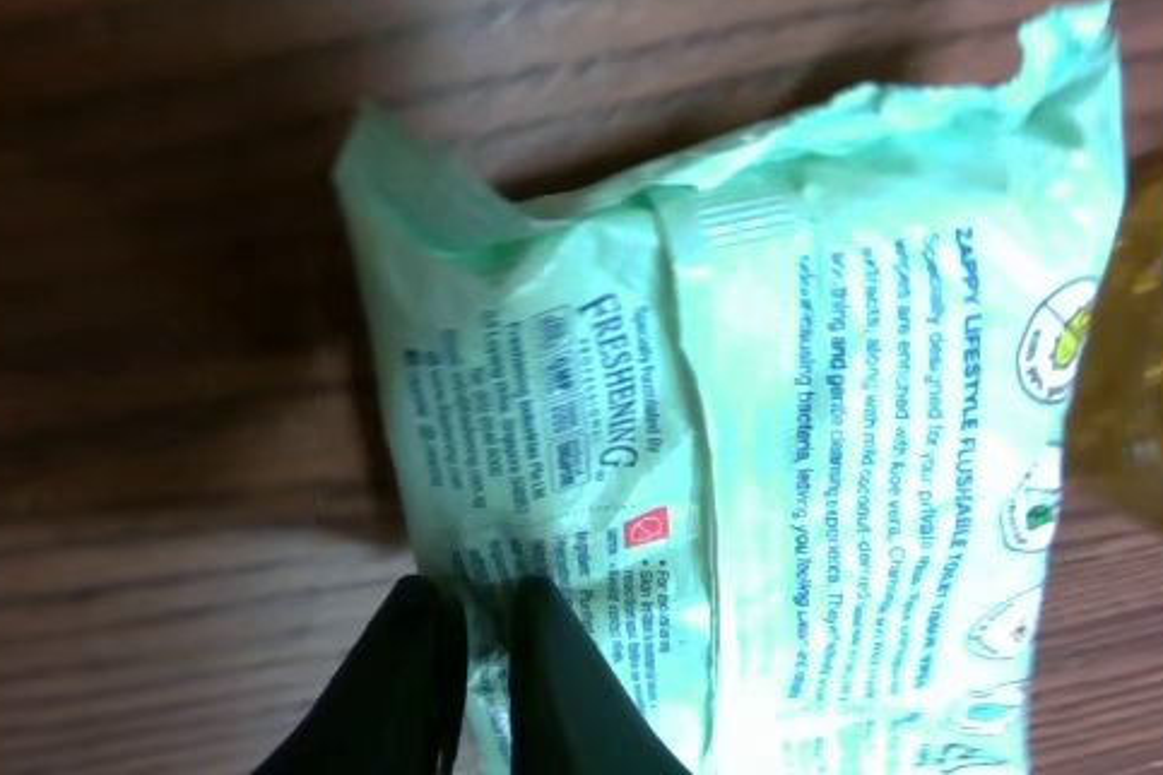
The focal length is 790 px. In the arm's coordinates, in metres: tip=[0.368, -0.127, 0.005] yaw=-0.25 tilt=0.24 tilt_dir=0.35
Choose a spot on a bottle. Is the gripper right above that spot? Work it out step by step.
Bottle: at (1154, 415)
Where the gripper would land: (461, 620)
Error right in the picture ≈ 0.103 m
Error up in the picture ≈ 0.018 m
Picture right, in the arm's axes = (cos(yaw), sin(yaw)) = (cos(-0.25), sin(-0.25)) = (0.969, -0.247)
Picture up, in the arm's axes = (-sin(yaw), cos(yaw)) = (0.247, 0.969)
Move = error right × picture right + error up × picture up = 0.103 × (0.969, -0.247) + 0.018 × (0.247, 0.969) = (0.104, -0.008) m
Goal = tip + move = (0.368, -0.127) + (0.104, -0.008) = (0.472, -0.135) m
Distance to move = √(0.104² + (-0.008)²) = 0.104 m
Lined up (within 0.02 m)? 0.104 ≥ 0.02, so no
